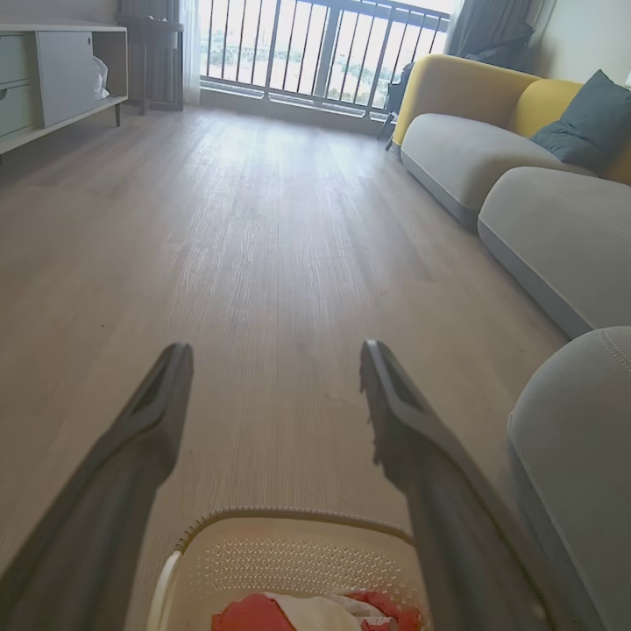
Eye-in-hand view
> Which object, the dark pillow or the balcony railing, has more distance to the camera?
The balcony railing.
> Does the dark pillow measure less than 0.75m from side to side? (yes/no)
Yes.
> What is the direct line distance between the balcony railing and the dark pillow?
About 2.20m.
